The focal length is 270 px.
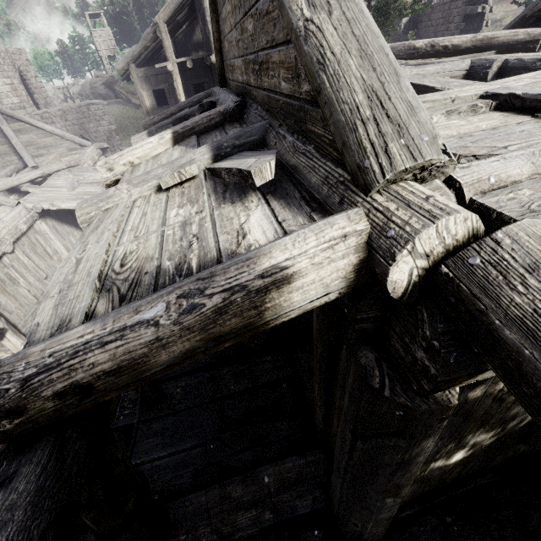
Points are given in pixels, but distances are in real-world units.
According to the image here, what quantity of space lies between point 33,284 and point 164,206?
12.2 meters

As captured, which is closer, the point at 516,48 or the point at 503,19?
the point at 516,48

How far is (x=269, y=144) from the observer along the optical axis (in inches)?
110

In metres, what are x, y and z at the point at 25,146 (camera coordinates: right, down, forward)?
(-16.13, -8.16, 17.83)

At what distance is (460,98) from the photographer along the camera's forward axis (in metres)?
3.10

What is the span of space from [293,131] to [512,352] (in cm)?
222

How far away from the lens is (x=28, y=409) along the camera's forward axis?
128 cm

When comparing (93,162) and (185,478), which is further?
(93,162)

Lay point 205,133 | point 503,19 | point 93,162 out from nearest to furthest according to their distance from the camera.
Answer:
1. point 205,133
2. point 93,162
3. point 503,19

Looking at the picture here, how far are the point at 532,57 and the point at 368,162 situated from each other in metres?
5.58

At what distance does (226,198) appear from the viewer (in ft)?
7.45

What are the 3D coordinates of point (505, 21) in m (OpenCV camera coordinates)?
(26.31, -27.83, 30.23)

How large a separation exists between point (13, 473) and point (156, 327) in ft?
3.37

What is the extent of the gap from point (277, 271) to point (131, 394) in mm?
4014

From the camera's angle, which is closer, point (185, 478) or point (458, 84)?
point (185, 478)

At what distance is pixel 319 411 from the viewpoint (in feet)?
9.52

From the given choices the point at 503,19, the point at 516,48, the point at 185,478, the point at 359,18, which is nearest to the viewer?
the point at 359,18

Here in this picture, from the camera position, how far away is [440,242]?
1085mm

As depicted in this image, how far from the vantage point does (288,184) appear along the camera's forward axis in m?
2.10

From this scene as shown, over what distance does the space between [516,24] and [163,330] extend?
1312 centimetres

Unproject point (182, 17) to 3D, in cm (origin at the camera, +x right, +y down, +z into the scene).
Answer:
(-522, -1498, 1600)

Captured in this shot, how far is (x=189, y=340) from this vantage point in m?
1.29

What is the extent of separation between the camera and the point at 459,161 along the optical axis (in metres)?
1.97
